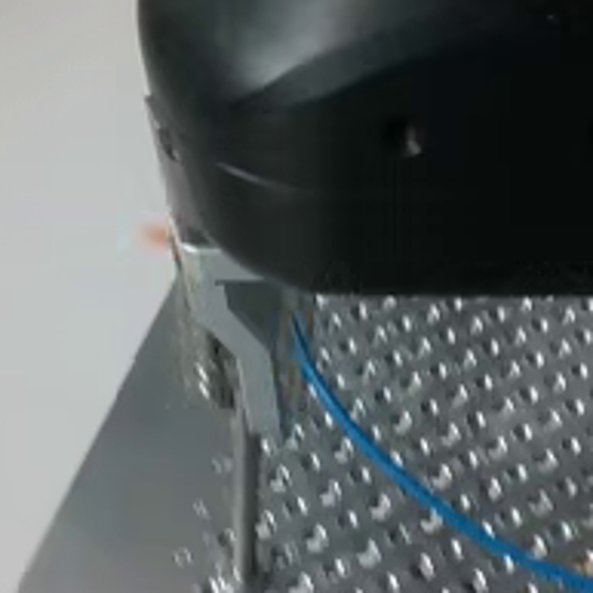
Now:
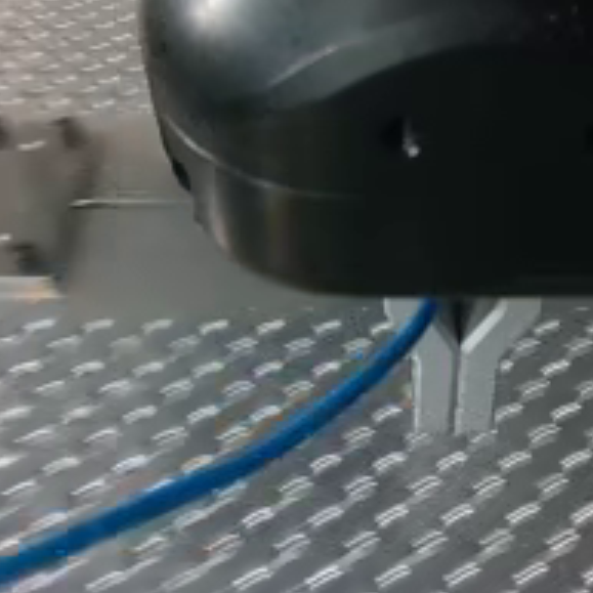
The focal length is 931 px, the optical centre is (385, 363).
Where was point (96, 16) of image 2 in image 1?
out of view
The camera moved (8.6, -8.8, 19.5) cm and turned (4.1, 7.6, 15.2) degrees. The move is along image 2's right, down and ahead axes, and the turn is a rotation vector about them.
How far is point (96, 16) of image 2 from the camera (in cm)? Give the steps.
In image 1: out of view, so can't triangulate
Estimated depth ≈ 47.7 cm
